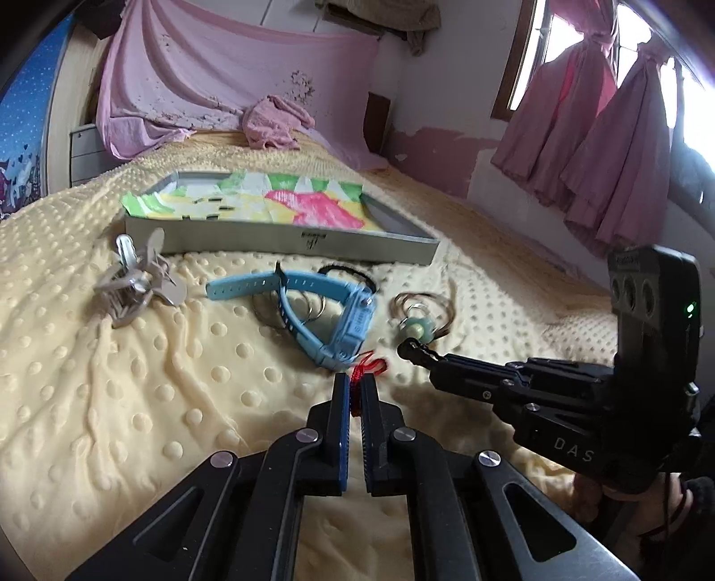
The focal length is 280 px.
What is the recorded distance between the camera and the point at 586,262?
0.716m

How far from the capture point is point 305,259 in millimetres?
253

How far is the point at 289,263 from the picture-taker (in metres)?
0.236

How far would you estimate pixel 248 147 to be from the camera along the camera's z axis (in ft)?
3.037

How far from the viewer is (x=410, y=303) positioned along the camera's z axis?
0.241 meters

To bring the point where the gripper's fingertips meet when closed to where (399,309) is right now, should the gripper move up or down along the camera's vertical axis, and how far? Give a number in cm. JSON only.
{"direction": "up", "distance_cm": 3.7}

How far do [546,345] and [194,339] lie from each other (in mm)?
372

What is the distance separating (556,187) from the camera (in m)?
0.688

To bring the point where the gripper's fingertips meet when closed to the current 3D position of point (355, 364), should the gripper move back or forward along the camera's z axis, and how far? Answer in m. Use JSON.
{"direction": "forward", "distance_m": 0.034}

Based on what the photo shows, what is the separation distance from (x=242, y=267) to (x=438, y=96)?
5.523ft

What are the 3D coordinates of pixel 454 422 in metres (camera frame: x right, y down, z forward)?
(0.061, 0.067, 0.149)

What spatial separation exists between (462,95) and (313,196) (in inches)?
51.76

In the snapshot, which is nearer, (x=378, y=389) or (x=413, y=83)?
(x=378, y=389)

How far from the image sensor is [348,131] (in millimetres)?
1479

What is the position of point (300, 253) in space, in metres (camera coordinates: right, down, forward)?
(-0.049, -0.055, 0.251)

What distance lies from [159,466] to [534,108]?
1.362 metres

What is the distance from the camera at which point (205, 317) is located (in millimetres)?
152

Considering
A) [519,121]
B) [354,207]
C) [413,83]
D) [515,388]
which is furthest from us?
[413,83]

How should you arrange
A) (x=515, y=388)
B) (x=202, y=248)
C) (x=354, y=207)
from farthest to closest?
(x=354, y=207) → (x=202, y=248) → (x=515, y=388)

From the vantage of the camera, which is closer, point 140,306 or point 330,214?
point 140,306

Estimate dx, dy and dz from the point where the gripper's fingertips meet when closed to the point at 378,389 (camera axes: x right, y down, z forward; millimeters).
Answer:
(16, 12, 31)

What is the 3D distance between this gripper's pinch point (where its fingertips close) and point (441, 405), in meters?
0.066

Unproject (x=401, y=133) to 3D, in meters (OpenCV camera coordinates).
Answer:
(0.317, -1.182, 1.532)

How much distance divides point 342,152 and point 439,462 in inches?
63.42

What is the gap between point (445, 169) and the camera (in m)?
1.277

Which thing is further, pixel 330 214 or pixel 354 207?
pixel 354 207

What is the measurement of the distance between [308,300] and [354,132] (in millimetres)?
1724
